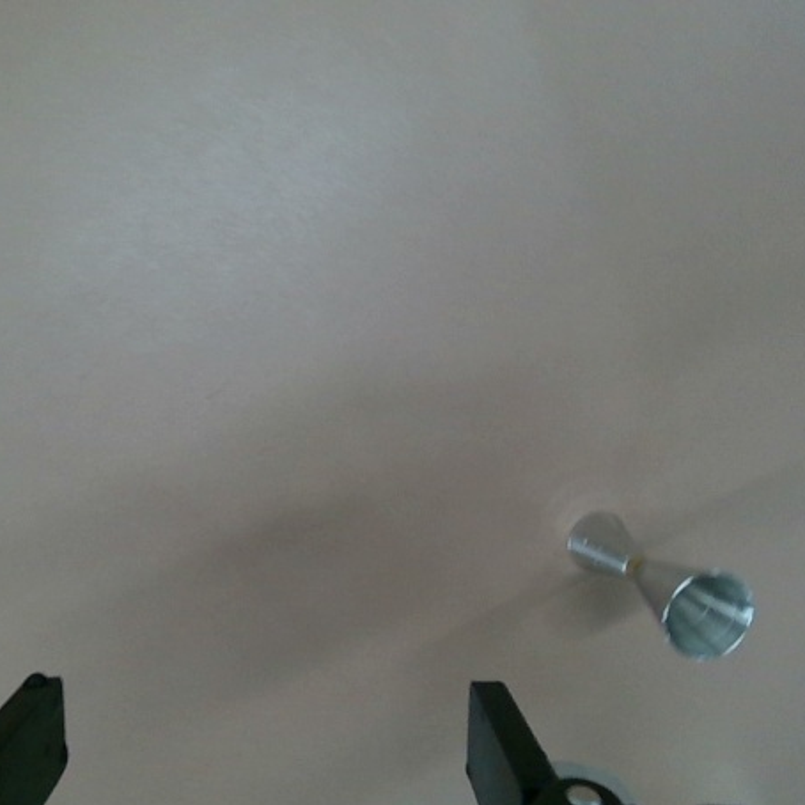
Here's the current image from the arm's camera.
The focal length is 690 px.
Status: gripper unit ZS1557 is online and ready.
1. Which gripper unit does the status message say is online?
The unit that is online is ZS1557.
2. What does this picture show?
It shows a silver jigger on a bare, light-coloured surface, with the dark tips of a gripper at the bottom edge.
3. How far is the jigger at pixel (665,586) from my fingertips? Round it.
11 inches.
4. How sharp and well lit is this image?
It is dim and slightly soft, with a faint bright patch of glare at the upper left.
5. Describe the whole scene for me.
A shiny metal double-ended jigger stands on a plain, pale greyish surface toward the lower right. Two dark gripper fingers reach in from the bottom edge, and soft shadows cross the surface. The rest of the surface is empty.
